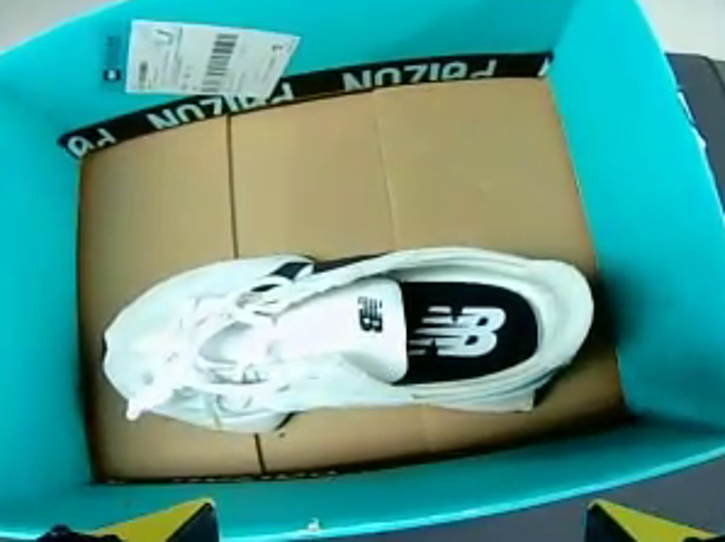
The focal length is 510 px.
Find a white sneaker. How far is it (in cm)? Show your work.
Pixel: (356, 334)
Edge pixels: (343, 261), (351, 407)
Span in the image = √((351 − 343)² + (407 − 261)²) = 146 px
Real span ≈ 7.3 cm
Distance from the camera = focal length × real span / span in the image = 510 × 7.3 / 146 = 25.5 cm
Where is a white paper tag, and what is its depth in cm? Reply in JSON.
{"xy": [212, 54], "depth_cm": 28.2}
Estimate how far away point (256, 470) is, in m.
0.325
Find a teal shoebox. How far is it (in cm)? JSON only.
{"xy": [319, 1], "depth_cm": 25.6}
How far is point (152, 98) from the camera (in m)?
0.312
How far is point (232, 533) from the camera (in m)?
0.178
